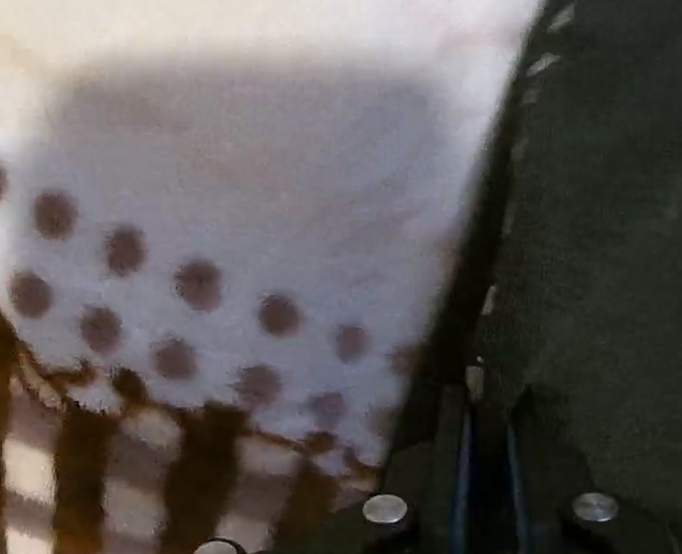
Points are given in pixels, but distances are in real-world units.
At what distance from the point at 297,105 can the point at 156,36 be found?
4.2 cm

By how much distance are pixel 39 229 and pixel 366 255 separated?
0.086m

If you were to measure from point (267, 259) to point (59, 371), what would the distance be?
63 mm

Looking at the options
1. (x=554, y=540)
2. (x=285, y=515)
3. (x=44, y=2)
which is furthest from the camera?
(x=285, y=515)

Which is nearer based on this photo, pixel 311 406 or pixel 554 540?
pixel 554 540

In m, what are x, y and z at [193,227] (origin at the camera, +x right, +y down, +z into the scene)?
(-0.037, -0.012, 0.132)

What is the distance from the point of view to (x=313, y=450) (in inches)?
5.80

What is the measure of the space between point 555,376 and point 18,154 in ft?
0.542

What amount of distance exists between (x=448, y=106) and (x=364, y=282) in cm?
5.4

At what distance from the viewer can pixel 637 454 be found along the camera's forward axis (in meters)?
0.165

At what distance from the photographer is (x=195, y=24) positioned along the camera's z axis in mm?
126

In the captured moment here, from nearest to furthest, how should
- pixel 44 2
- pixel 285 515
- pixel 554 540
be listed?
pixel 554 540, pixel 44 2, pixel 285 515

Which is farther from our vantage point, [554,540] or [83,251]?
[83,251]

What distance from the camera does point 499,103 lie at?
0.150 m

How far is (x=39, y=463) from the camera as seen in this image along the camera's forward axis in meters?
0.129

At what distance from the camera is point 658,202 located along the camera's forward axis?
161 millimetres

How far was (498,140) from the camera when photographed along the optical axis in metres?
0.152

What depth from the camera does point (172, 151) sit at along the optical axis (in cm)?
12.9

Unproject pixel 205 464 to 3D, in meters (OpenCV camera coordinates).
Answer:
(-0.038, 0.050, 0.139)

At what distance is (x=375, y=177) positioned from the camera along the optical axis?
0.469 ft

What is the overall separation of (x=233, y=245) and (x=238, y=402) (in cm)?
4.0

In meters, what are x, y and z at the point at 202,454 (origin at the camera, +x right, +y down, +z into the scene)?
(-0.039, 0.047, 0.139)
